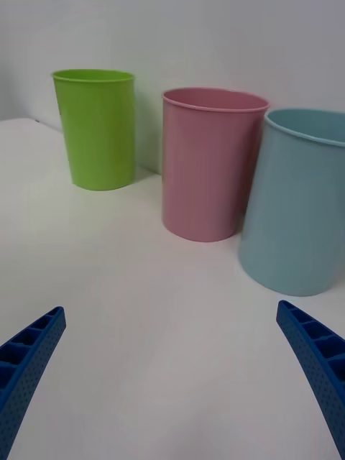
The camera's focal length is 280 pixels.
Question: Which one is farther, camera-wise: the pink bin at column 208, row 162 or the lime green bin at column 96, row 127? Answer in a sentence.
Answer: Of the two, the pink bin at column 208, row 162 and the lime green bin at column 96, row 127, the farther is the lime green bin.

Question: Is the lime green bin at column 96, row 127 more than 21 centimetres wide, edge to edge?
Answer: No.

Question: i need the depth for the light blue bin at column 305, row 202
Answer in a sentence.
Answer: The depth of the light blue bin at column 305, row 202 is 0.312 metres.

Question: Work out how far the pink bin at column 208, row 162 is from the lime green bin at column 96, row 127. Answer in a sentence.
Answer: Between the pink bin at column 208, row 162 and the lime green bin at column 96, row 127, the distance is 0.260 metres.

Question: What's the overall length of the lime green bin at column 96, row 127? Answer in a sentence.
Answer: The span of the lime green bin at column 96, row 127 along its longest direction is 0.270 metres.

